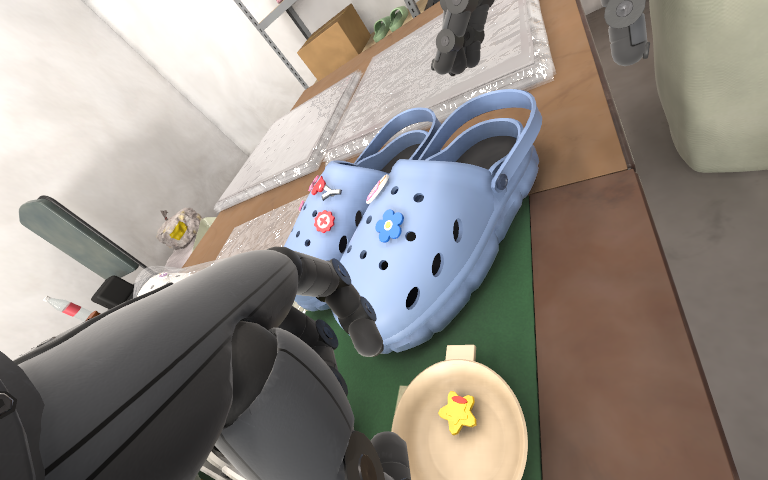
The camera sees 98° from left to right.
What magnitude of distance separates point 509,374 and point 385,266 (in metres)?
0.160

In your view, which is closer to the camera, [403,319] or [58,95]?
[403,319]

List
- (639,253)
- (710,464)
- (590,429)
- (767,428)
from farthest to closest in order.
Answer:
(767,428) > (639,253) > (590,429) > (710,464)

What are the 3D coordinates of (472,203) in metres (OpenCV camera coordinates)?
(0.079, -0.033, 0.298)

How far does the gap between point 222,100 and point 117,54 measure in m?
0.800

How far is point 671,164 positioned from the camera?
110.0 cm

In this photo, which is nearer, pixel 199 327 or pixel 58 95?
pixel 199 327

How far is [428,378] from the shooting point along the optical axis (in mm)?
270

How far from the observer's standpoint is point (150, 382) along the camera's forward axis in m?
0.056

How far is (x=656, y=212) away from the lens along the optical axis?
1033mm

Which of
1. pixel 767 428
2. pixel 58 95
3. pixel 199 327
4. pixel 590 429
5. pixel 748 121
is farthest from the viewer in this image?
pixel 58 95

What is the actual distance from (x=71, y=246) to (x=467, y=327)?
2641mm

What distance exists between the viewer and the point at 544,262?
11.82 inches

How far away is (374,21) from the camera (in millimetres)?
2235

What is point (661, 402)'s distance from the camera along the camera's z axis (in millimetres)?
201

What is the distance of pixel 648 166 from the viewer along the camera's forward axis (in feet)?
3.748

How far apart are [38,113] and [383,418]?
319.4cm

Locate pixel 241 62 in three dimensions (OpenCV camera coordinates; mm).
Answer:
(-1149, -1431, 2690)

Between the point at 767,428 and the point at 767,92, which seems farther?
the point at 767,92

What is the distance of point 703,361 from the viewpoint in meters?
0.767

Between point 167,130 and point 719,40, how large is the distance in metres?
3.443

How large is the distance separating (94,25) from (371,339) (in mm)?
3745

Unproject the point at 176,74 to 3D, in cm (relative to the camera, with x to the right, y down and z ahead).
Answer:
(-181.6, -144.9, 292.1)
